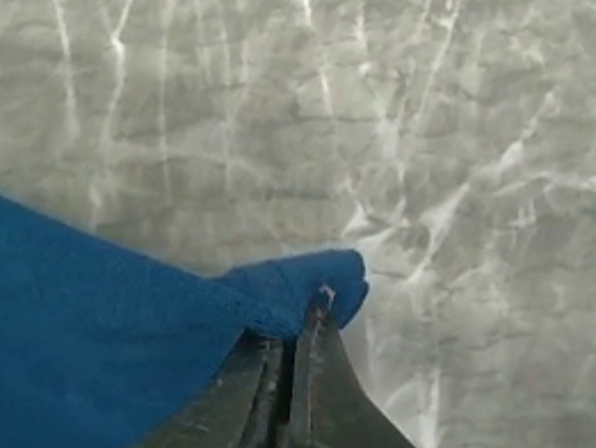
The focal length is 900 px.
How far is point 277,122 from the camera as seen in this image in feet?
0.870

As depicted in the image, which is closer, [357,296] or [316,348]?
[316,348]

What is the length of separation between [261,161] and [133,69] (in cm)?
4.5

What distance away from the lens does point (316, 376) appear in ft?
0.367

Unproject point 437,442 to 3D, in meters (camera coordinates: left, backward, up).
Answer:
(-0.041, -0.262, -0.064)

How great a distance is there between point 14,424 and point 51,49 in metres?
0.105

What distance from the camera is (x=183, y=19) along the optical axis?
0.264 meters

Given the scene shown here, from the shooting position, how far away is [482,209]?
272 millimetres

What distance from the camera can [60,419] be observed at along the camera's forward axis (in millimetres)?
222

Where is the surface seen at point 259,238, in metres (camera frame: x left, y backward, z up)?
(0.011, -0.260, -0.004)

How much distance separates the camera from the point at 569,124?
0.281 metres

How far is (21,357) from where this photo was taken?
221mm

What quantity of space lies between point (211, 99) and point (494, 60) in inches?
3.52

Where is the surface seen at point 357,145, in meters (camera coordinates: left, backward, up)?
(-0.018, -0.268, 0.024)

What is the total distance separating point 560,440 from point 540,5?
0.136 meters

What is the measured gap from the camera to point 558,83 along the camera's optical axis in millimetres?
281

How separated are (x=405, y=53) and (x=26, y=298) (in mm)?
133

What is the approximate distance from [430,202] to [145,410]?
10.5 centimetres

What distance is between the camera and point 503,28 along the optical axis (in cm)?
28.1
